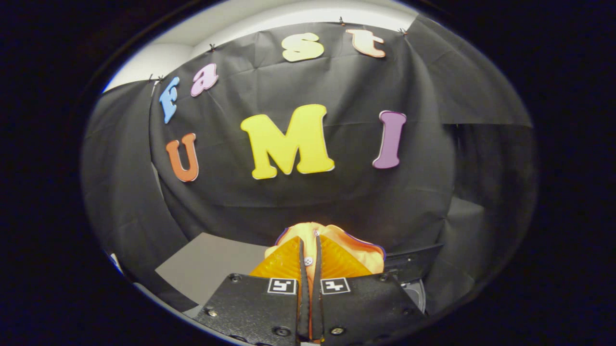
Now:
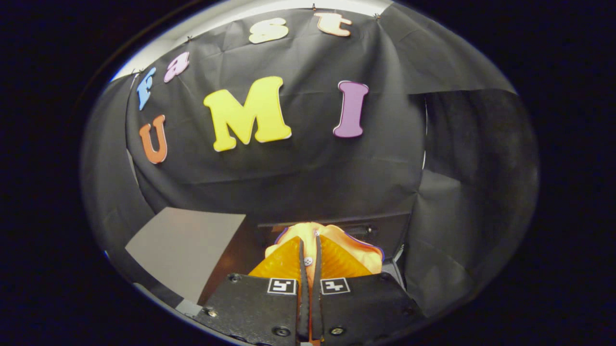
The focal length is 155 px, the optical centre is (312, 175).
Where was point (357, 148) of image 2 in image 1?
[393, 178]
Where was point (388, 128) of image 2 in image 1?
[423, 158]
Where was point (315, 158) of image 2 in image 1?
[355, 188]
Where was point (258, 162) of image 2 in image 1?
[297, 191]
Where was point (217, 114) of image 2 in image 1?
[256, 141]
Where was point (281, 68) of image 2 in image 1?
[323, 94]
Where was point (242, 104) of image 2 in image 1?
[284, 132]
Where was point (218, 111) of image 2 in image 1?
[257, 138]
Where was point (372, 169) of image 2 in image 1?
[407, 198]
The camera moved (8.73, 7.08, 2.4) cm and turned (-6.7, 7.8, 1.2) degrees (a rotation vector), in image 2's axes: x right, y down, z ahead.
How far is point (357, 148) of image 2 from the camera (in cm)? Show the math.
Match in image 1: (393, 178)
Lens distortion: too large to triangulate
Depth by eye ≈ 64.9 cm
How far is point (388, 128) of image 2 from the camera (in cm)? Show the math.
Match in image 1: (423, 158)
Lens distortion: too large to triangulate
Depth by eye ≈ 58.7 cm
